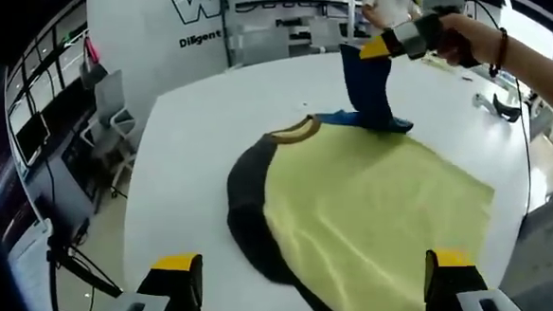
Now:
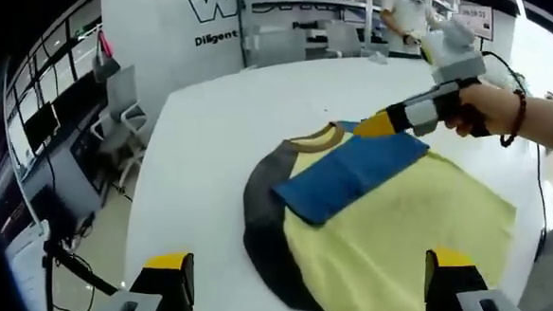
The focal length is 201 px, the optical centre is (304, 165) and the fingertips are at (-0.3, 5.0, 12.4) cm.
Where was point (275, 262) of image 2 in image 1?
[255, 241]
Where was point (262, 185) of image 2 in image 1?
[244, 175]
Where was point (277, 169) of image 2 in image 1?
[258, 160]
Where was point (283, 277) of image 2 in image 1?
[264, 254]
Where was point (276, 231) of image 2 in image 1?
[256, 215]
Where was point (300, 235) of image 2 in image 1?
[279, 217]
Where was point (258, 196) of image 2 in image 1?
[240, 186]
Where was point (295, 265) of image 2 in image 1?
[274, 243]
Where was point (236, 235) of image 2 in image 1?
[221, 222]
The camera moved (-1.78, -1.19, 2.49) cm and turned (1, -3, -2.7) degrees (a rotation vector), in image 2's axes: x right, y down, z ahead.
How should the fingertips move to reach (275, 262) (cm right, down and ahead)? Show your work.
In image 1: (255, 241)
Lens distortion: too large to triangulate
Depth ≈ 20.1 cm
Right of the camera ≈ -3.2 cm
Down from the camera ≈ 10.6 cm
Offset = (right, down, depth) - fingertips = (-3.2, 10.6, 20.1) - (-0.3, 5.0, 12.4) = (-2.9, 5.6, 7.7) cm
Between the fingers? no
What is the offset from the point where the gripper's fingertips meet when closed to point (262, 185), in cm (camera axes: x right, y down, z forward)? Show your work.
In image 1: (244, 175)
Lens distortion: small
Without the rotation = (244, 175) rotated by (-1, 3, 2.7) degrees = (255, 176)
Shift in y = 176 - 185 = -9 px, too small to triangulate
Depth ≈ 28.0 cm
Right of the camera = (x - centre x) · depth / focal length = (262 - 304) · 28.0 / 201 = -5.9 cm
Down from the camera = (y - centre y) · depth / focal length = (185 - 165) · 28.0 / 201 = 2.8 cm
Offset = (right, down, depth) - fingertips = (-5.9, 2.8, 28.0) - (-0.3, 5.0, 12.4) = (-5.6, -2.2, 15.6) cm
Between the fingers? no
